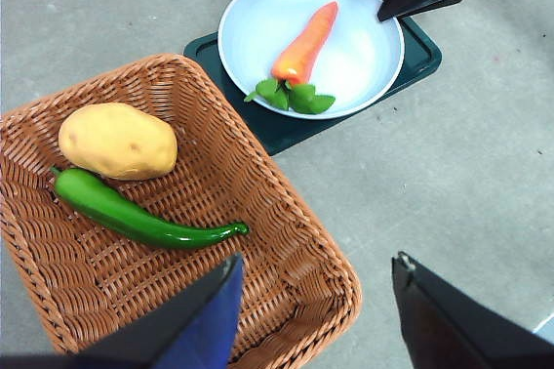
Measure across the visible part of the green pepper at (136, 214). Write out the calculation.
Physical size ≈ 13.9 cm
Edges: (55, 187), (219, 242)
Size in pixels = sqrt((219 - 55)^2 + (242 - 187)^2) = 173 px
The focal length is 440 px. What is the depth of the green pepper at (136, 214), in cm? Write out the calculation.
Distance from the camera = focal length * physical size / size in pixels = 440 * 13.9 / 173 = 35.4 cm
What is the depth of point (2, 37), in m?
0.470
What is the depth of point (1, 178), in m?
0.338
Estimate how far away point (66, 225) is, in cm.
36.7
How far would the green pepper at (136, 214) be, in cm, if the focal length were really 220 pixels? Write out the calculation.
Distance from the camera = focal length * physical size / size in pixels = 220 * 13.9 / 173 = 17.7 cm
